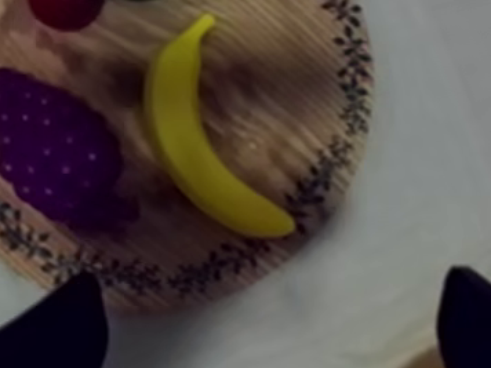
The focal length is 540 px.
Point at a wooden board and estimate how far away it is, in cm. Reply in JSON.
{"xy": [286, 77], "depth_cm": 35.0}
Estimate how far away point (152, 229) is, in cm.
32.9
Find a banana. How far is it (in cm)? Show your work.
Location: (225, 197)
Edges: (168, 42), (244, 235)
Size in the image = sqrt((244 - 168)^2 + (235 - 42)^2) = 207 px
Actual size ≈ 12.5 cm
Depth = focal length * actual size / size in the image = 540 * 12.5 / 207 = 32.6 cm
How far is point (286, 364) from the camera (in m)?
0.356
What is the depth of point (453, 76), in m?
0.383
